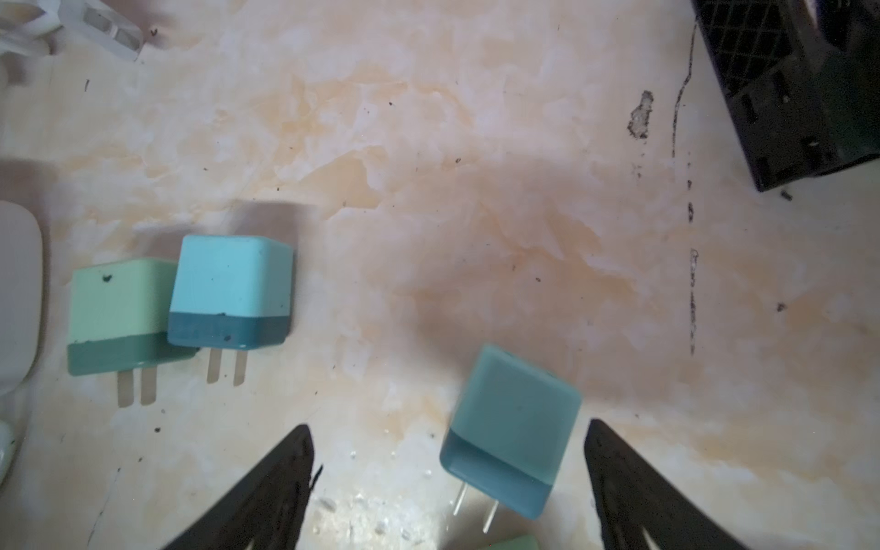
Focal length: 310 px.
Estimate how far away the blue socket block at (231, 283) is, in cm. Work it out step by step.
Real span ≈ 4.4 cm
Edge pixels: (227, 348), (234, 236)
Apparent span = sqrt((234 - 227)^2 + (348 - 236)^2) = 112 px
Depth = focal length * real span / apparent span = 310 * 4.4 / 112 = 12.2 cm
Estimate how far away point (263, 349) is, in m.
0.151
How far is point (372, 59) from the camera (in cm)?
15.9
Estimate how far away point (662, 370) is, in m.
0.132
